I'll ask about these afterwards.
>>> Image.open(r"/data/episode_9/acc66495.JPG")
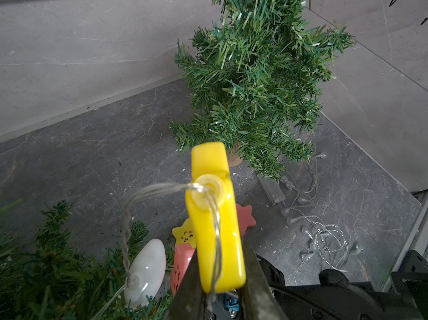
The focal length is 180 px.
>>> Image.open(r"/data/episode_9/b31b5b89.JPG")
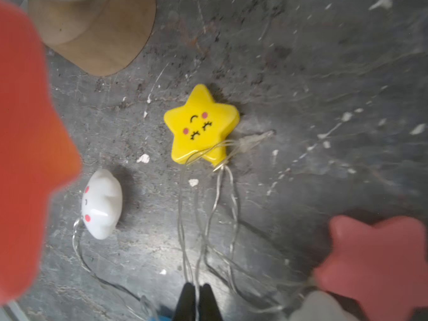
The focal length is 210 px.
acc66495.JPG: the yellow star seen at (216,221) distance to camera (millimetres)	65
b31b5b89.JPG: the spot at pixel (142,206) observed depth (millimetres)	179
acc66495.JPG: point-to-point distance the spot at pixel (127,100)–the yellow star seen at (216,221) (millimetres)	524
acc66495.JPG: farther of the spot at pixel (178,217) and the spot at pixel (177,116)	spot at pixel (177,116)
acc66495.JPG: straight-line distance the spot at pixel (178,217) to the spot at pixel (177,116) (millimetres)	258
